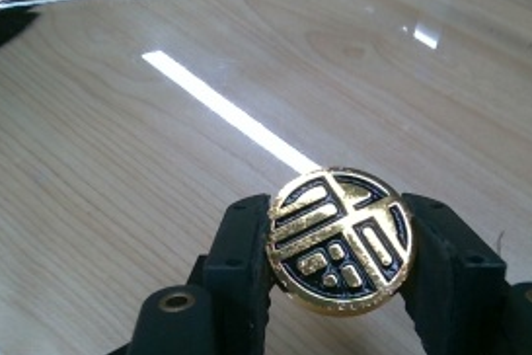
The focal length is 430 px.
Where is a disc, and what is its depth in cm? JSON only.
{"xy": [340, 238], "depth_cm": 8.9}
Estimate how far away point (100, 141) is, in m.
0.167
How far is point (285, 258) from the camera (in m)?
0.088
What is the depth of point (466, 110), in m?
0.169
